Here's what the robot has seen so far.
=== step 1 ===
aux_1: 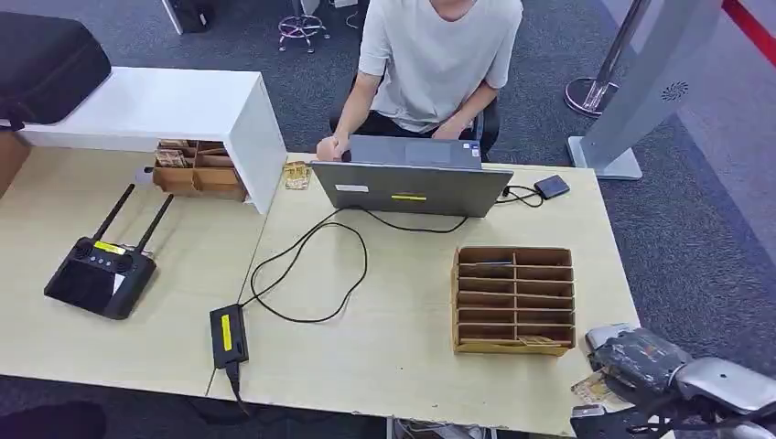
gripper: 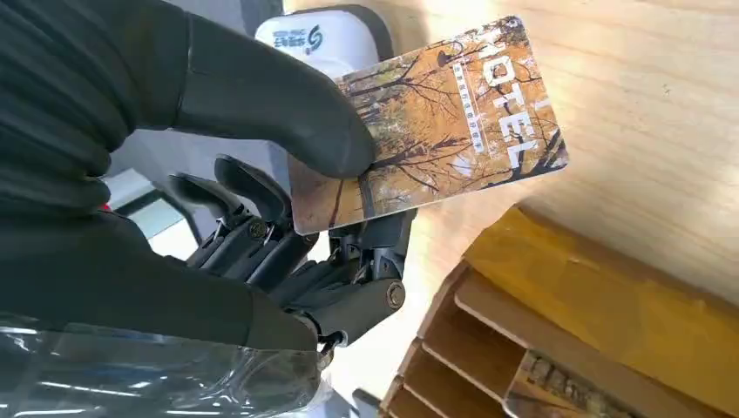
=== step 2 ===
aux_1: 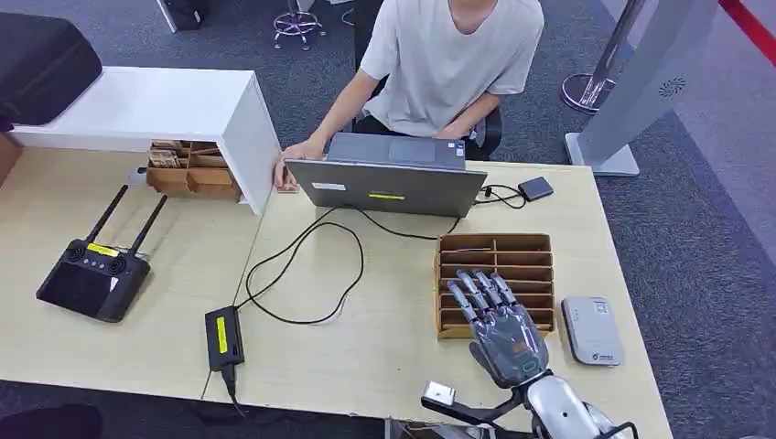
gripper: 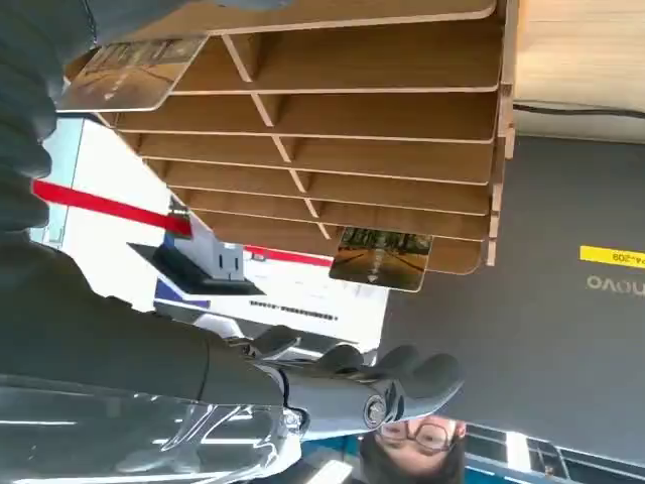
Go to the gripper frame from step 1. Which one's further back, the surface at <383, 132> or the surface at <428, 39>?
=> the surface at <428, 39>
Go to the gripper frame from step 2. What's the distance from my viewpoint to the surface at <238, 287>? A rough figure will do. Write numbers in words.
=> one hundred fifty-three centimetres
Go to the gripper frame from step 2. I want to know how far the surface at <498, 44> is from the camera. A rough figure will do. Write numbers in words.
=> fifteen centimetres
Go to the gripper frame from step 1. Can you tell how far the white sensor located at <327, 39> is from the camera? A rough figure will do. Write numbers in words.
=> eighteen centimetres
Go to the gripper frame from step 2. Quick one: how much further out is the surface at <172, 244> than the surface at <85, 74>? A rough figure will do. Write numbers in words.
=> one hundred thirty-one centimetres
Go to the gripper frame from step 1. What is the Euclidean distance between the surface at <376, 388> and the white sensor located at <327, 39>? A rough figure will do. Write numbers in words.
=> thirty-nine centimetres
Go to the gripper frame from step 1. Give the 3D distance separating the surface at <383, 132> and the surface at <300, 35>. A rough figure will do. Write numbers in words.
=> ten centimetres
